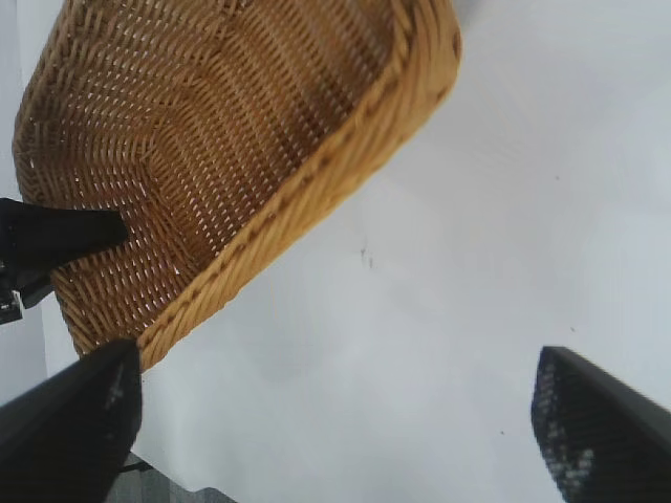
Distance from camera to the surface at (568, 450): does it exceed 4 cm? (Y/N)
Y
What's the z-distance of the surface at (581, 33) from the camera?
It's about 24.1 cm away.
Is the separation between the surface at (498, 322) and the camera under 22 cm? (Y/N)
N
